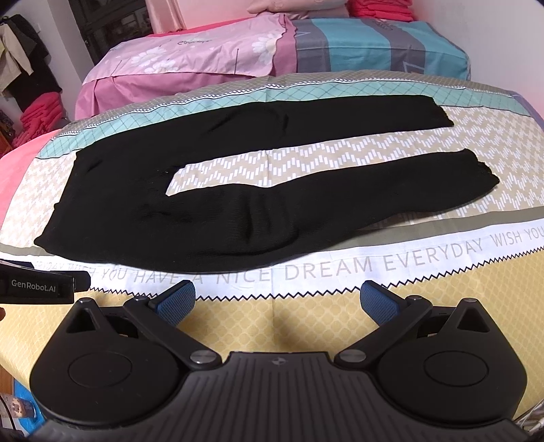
Operator: The bedspread at (306, 326) and point (223, 220): distance? [cm]
Robot: approx. 15.9 centimeters
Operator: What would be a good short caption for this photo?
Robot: A dark garment laid flat on a patterned bedspread in front of a robotic gripper.
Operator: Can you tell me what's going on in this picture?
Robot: A black garment that looks like a pair of pants is spread out on a patterned cloth, with two black gripper fingers in the foreground and folded fabrics in the background.
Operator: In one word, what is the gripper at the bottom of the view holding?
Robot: Nothing
Operator: How far away from the viewer does point (477, 87) sit? [cm]
Robot: approx. 46.2 centimeters
